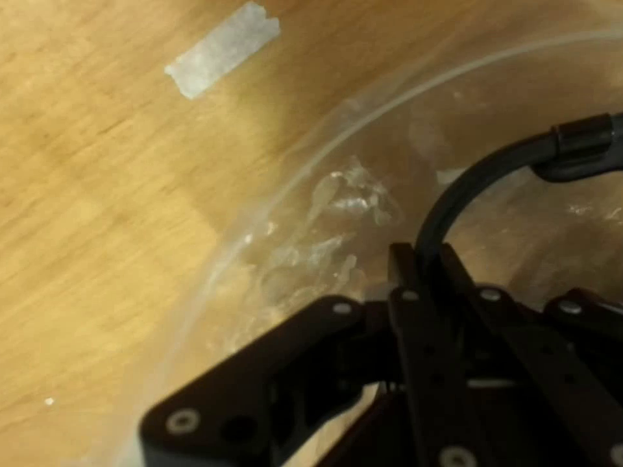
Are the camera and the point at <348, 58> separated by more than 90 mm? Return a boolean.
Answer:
true
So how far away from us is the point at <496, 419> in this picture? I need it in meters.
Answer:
The depth is 0.084 m.
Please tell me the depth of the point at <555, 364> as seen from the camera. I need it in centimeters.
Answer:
8.9 cm from the camera.
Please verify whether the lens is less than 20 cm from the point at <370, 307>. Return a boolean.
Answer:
true
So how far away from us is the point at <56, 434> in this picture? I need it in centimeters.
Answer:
27.9 cm.
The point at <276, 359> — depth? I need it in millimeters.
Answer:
Around 100 mm.
